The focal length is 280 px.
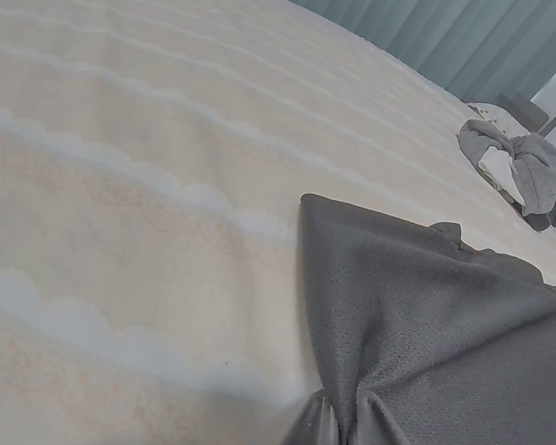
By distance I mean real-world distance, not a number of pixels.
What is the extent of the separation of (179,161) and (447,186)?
26.6cm

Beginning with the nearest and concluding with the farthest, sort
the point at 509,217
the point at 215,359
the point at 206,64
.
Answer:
1. the point at 215,359
2. the point at 206,64
3. the point at 509,217

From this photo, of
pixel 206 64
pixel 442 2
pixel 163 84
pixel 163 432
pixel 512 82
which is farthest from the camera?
pixel 512 82

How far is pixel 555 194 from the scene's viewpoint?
0.311m

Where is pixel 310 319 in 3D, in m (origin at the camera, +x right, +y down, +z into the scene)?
(0.012, 0.039, 0.107)

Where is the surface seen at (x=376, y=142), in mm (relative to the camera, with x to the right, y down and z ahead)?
(95, -82, 263)

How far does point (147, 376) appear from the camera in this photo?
78 millimetres

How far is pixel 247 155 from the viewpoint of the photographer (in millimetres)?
171

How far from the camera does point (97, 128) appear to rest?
0.144 metres

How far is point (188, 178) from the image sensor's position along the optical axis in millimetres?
142

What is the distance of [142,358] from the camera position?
8.1cm

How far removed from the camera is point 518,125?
860 millimetres

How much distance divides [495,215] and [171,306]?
14.31 inches

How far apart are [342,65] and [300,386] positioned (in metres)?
0.487

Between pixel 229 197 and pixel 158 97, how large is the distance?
0.101 metres

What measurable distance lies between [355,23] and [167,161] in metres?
1.516

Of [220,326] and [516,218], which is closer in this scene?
[220,326]

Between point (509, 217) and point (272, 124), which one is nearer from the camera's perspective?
point (272, 124)

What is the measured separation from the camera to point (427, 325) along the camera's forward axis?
0.115 meters

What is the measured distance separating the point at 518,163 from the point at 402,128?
0.214 m

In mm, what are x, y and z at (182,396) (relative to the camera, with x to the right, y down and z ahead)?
(-32, 53, 77)

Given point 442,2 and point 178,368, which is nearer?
point 178,368

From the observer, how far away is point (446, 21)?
109.4cm
